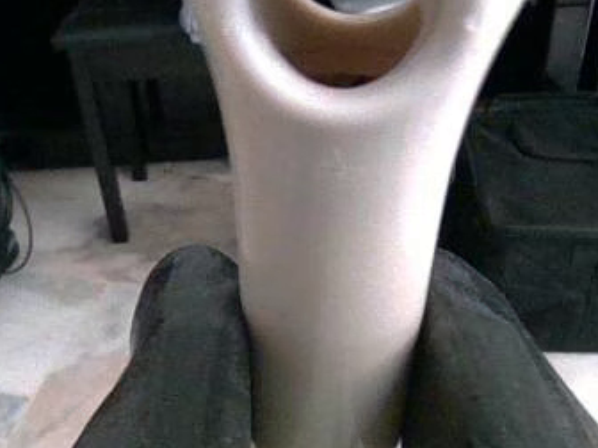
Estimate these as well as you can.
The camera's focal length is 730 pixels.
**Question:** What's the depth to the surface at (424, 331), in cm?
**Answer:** 8.4 centimeters

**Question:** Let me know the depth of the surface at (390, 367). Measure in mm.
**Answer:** 80 millimeters

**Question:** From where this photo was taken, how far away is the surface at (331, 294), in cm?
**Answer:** 7.1 centimeters

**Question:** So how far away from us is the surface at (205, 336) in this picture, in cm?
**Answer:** 7.5 centimeters

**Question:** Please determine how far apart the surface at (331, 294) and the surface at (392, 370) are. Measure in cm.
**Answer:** 1.5 centimeters

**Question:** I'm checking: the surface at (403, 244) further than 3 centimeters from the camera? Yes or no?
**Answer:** yes

